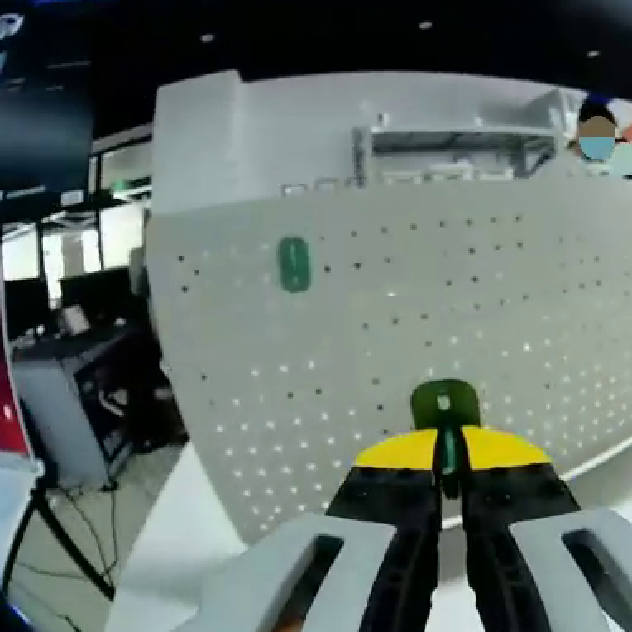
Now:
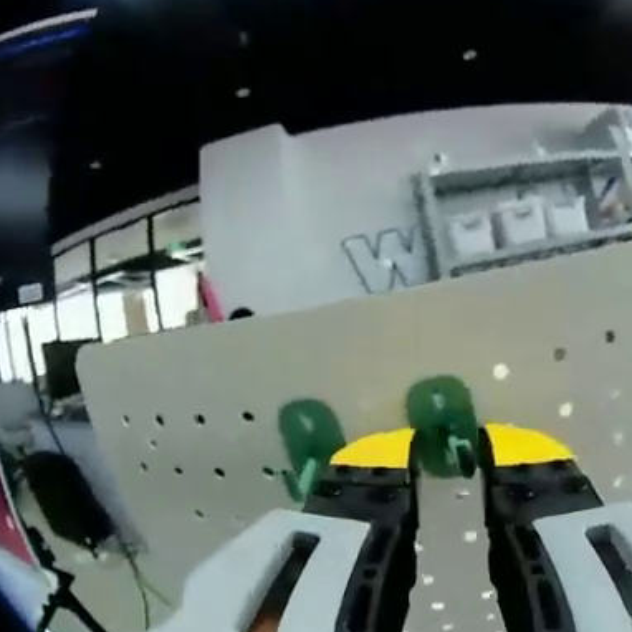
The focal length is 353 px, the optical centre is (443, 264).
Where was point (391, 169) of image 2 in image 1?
[334, 123]
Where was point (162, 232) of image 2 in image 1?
[110, 171]
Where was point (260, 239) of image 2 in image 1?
[205, 180]
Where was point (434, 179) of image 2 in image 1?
[374, 136]
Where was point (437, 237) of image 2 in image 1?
[371, 189]
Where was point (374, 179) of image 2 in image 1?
[319, 131]
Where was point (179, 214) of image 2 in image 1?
[129, 153]
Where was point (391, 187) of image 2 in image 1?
[333, 140]
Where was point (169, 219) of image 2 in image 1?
[118, 157]
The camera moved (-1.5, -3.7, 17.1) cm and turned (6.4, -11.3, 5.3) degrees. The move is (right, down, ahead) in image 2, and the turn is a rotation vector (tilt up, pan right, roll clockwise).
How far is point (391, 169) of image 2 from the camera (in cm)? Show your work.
In image 1: (334, 123)
Lens distortion: too large to triangulate
Estimated depth ≈ 265.0 cm
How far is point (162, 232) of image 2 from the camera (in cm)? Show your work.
In image 1: (110, 171)
Lens distortion: too large to triangulate
Estimated depth ≈ 281.2 cm
